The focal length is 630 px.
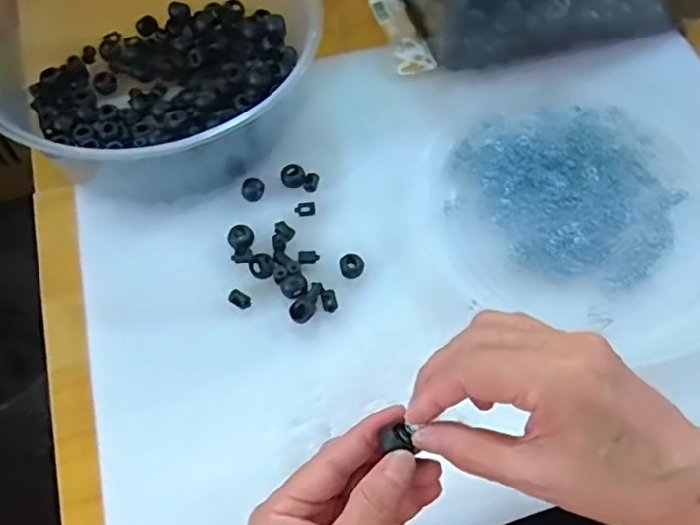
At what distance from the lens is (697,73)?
0.547 m

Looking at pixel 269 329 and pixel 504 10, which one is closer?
pixel 269 329

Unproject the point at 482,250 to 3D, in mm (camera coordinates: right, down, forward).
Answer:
(96, -9, 455)

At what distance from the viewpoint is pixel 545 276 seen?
0.449 m

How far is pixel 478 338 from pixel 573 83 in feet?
1.097

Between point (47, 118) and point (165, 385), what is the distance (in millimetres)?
234

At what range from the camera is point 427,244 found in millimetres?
456

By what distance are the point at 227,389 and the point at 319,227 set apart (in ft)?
0.440

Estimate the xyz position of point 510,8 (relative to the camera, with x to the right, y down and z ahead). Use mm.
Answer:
(134, -212, 524)

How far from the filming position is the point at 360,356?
1.384 feet

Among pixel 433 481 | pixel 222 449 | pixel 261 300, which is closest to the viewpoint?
pixel 433 481

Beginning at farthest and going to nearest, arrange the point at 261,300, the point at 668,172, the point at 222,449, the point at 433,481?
the point at 668,172 → the point at 261,300 → the point at 222,449 → the point at 433,481

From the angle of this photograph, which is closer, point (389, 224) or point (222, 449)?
point (222, 449)

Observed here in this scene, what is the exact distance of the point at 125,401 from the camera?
395 millimetres

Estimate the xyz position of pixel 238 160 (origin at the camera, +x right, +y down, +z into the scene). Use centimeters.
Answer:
(-8.3, -7.6, 46.5)

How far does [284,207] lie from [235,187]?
0.041 metres

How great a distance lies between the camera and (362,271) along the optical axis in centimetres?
44.5

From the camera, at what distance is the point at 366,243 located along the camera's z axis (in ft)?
1.493

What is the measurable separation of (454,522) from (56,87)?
437mm

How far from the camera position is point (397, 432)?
30.3 cm

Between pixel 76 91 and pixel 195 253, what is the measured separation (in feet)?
0.604

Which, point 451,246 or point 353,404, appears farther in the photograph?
point 451,246

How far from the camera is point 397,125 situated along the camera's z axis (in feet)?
1.653
